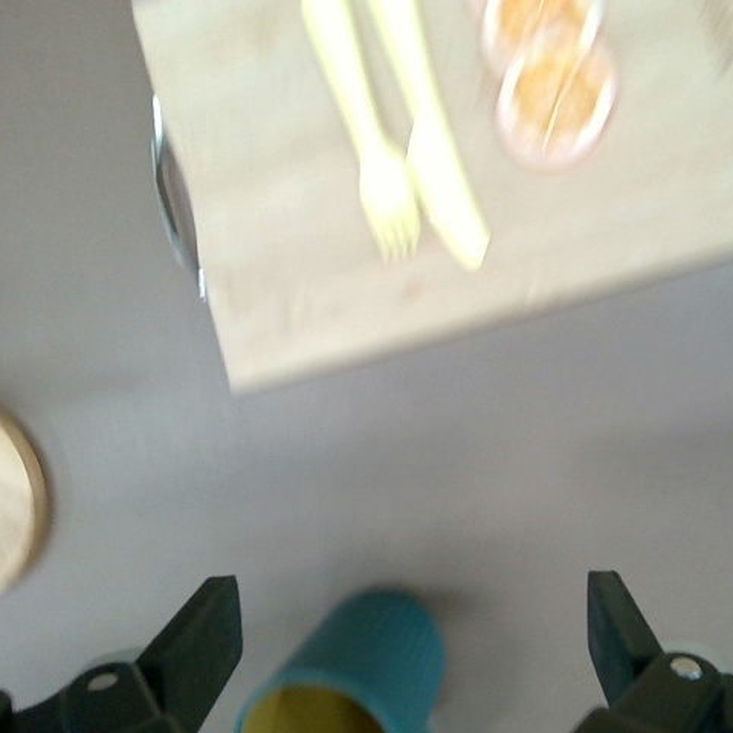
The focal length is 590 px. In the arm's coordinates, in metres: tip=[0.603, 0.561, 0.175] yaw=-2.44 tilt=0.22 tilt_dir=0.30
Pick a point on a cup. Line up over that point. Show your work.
Cup: pixel (367, 671)
Spot straight below the gripper: (495, 464)
Error right in the image ≈ -0.049 m
Error up in the image ≈ -0.081 m
Image right, in the arm's axes = (cos(yaw), sin(yaw)) = (cos(-2.44), sin(-2.44)) = (-0.764, -0.645)
Image up, in the arm's axes = (-sin(yaw), cos(yaw)) = (0.645, -0.764)
Move = error right × image right + error up × image up = -0.049 × (-0.764, -0.645) + (-0.081) × (0.645, -0.764) = (-0.015, 0.093) m
Target = tip + move = (0.603, 0.561) + (-0.015, 0.093) = (0.588, 0.654) m
Length of the move = √((-0.015)² + 0.093²) = 0.094 m
Lined up already (within 0.02 m)? 0.094 ≥ 0.02, so no
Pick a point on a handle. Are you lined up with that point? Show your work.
Handle: pixel (330, 23)
Spot straight below the gripper: (495, 464)
Error right in the image ≈ -0.079 m
Error up in the image ≈ 0.237 m
Image right, in the arm's axes = (cos(yaw), sin(yaw)) = (cos(-2.44), sin(-2.44)) = (-0.764, -0.645)
Image up, in the arm's axes = (-sin(yaw), cos(yaw)) = (0.645, -0.764)
Move = error right × image right + error up × image up = -0.079 × (-0.764, -0.645) + 0.237 × (0.645, -0.764) = (0.213, -0.130) m
Target = tip + move = (0.603, 0.561) + (0.213, -0.130) = (0.816, 0.431) m
Length of the move = √(0.213² + (-0.130)²) = 0.250 m
Lined up (within 0.02 m)? 0.250 ≥ 0.02, so no
